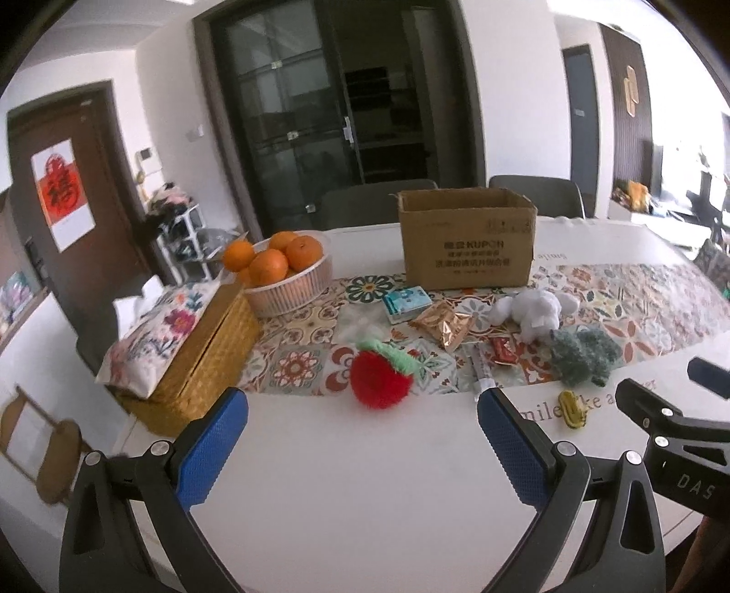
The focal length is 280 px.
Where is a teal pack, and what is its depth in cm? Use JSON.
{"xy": [406, 304], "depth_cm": 44.3}
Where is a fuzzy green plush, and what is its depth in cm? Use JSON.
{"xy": [581, 356], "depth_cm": 28.1}
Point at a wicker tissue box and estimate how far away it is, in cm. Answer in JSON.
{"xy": [192, 361], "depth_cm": 31.7}
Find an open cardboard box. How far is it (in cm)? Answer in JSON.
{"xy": [466, 242], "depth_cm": 42.8}
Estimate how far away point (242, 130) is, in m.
1.428
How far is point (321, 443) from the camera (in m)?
0.305
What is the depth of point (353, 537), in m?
0.210
